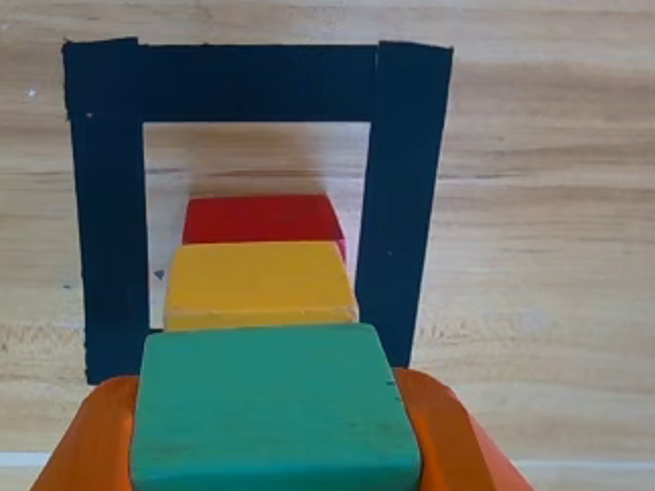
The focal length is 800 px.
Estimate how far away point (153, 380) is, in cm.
12.7
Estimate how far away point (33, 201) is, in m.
0.229
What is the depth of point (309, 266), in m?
0.166
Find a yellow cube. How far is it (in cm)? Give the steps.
Pixel: (250, 283)
Opposite edges: (169, 288), (347, 279)
Size in the image = √((347 - 169)² + (288 - 279)²) = 178 px
Actual size ≈ 3.6 cm
Depth = focal length × actual size / size in the image = 800 × 3.6 / 178 = 16.2 cm
